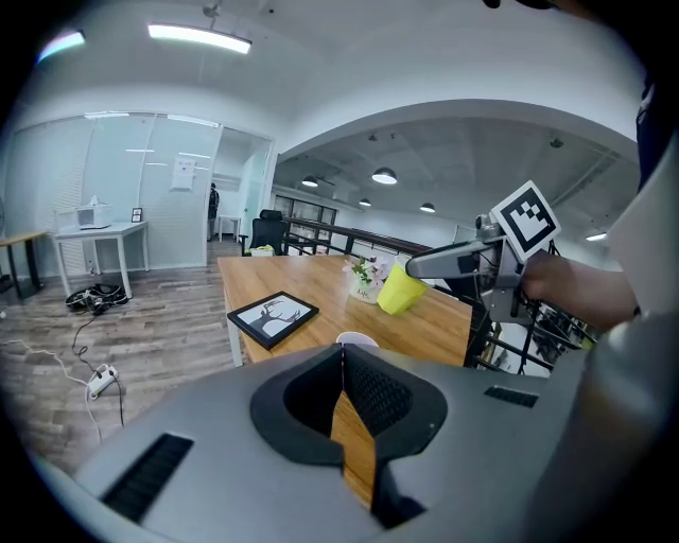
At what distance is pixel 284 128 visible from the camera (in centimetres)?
238.9

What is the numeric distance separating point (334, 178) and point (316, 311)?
6.383 meters

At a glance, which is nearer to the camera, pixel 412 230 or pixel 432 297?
pixel 432 297

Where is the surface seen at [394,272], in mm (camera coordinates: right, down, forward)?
(79, 6, 227)

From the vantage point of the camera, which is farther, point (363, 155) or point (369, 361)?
point (363, 155)

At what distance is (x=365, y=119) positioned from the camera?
1.303 m

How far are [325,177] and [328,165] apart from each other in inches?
18.69

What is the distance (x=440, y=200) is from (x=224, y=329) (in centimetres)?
608.8

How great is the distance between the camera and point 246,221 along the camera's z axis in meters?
3.243

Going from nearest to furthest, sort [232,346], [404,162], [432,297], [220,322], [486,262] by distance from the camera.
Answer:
[486,262] → [432,297] → [232,346] → [220,322] → [404,162]

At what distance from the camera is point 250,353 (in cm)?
28.1

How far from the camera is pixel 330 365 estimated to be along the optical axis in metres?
0.090

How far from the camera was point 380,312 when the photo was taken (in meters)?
0.557

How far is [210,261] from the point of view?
257.3 centimetres

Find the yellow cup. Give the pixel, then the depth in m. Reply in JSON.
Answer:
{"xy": [402, 290], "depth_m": 0.217}

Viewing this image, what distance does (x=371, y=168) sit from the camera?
4.626 meters

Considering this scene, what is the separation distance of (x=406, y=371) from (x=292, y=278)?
667 mm

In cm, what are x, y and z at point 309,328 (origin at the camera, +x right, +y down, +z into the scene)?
(-8.1, 15.9, 40.1)
